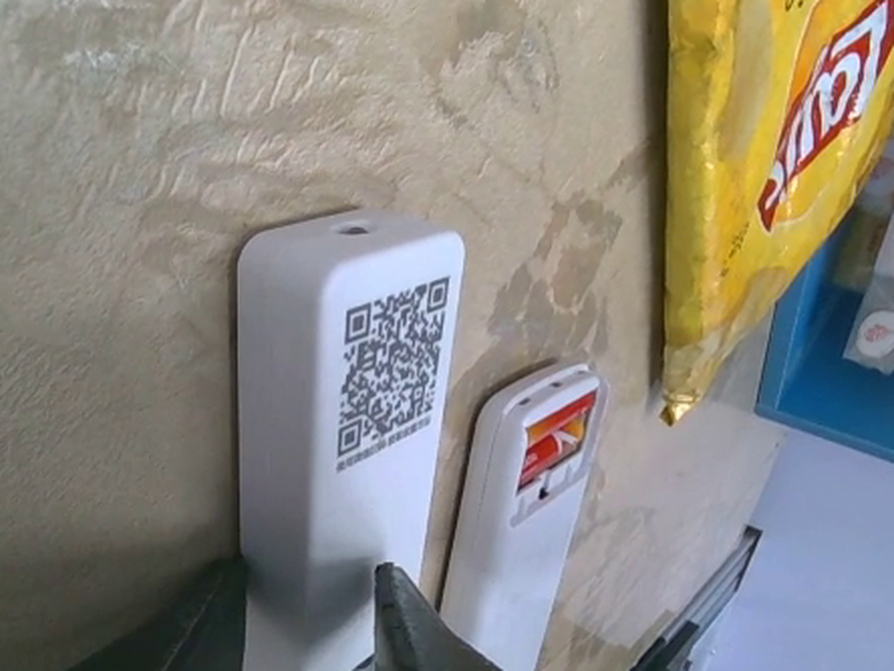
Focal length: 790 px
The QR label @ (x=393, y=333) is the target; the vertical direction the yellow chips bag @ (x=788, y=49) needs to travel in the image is down.
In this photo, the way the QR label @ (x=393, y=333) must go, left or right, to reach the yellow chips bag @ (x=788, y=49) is right.
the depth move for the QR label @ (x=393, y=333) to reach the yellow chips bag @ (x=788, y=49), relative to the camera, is farther
